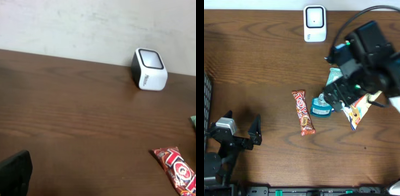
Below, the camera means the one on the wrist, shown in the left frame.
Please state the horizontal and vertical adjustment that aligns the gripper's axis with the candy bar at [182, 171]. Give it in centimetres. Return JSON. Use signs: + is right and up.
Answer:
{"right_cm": 10.6, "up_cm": -15.3}
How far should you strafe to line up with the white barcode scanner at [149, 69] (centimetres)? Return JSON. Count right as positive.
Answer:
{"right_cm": 9.7}
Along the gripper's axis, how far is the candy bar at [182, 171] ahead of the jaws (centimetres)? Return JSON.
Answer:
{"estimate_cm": 12.7}
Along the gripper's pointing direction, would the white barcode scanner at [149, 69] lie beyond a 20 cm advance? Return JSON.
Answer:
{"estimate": true}
